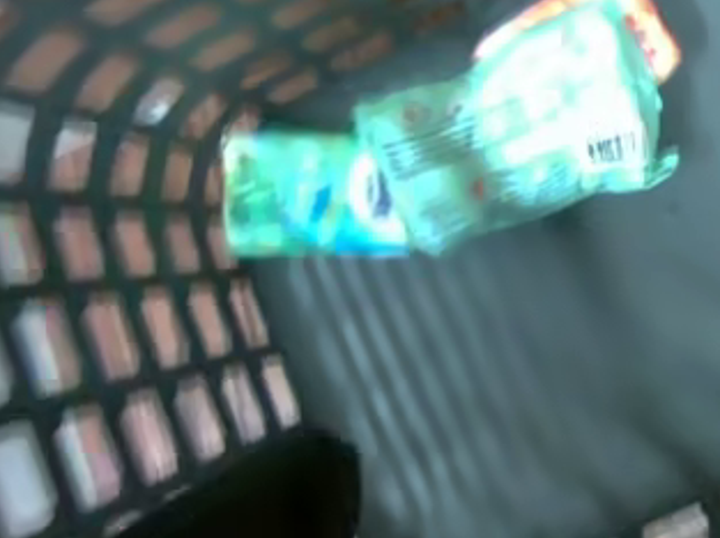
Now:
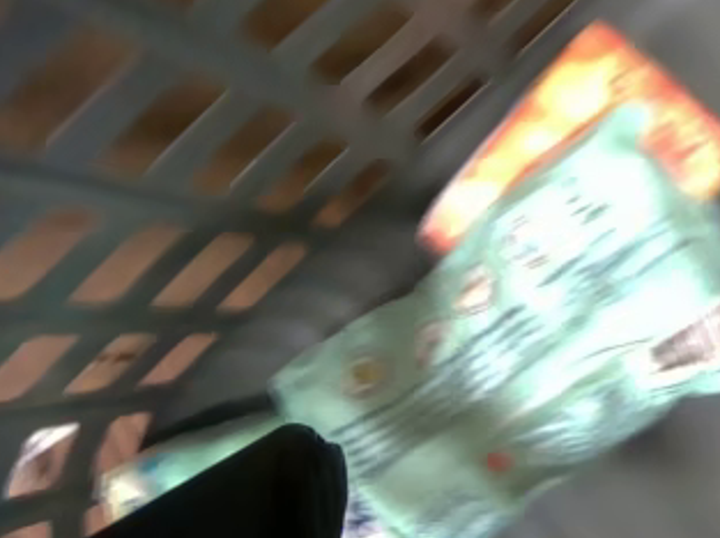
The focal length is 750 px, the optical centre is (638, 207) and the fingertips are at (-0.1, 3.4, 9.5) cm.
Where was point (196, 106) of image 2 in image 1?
out of view
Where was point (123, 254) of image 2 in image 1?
[303, 2]
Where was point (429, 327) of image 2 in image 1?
[458, 98]
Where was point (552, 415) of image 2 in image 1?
[520, 171]
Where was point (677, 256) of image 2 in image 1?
[619, 92]
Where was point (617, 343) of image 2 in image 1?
[569, 137]
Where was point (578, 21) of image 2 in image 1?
out of view
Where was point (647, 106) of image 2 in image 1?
[632, 7]
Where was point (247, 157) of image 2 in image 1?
out of view
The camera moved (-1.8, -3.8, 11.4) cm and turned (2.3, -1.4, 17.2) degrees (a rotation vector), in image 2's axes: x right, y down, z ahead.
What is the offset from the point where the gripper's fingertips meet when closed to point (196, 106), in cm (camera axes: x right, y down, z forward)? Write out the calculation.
Match in image 1: out of view, so can't triangulate
Depth by eye ≈ 14.0 cm
Right of the camera = (x − centre x) × depth / focal length = (196 − 638) × 14.0 / 750 = -8.3 cm
Down from the camera = (y − centre y) × depth / focal length = (106 − 207) × 14.0 / 750 = -1.9 cm
From the fingertips = (right, down, depth) − fingertips = (-8.3, -1.9, 14.0) − (-0.1, 3.4, 9.5) = (-8.2, -5.3, 4.5) cm
Between the fingers? no
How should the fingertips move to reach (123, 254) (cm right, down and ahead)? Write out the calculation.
Match in image 1: (303, 2)
Lens distortion: small
Corrected for the turn = (303, 2) rotated by (-2.3, 1.4, -17.2) degrees = (287, 139)
Parallax in x = 287 − 123 = 164 px
Pixels from centre = 287 − 638 = -351 px
Depth = (focal length × move right − pixels from centre × move ahead) / parallax = (750 × (-1.8) − (-351) × 11.4) / 164 = (-1350 − (-4001.4)) / 164 = 2651.4 / 164 = 16.2 cm
Right of the camera ≈ -11.3 cm
Down from the camera ≈ 1.0 cm
From the fingertips = (right, down, depth) − fingertips = (-11.3, 1.0, 16.2) − (-0.1, 3.4, 9.5) = (-11.2, -2.4, 6.7) cm
Between the fingers? no
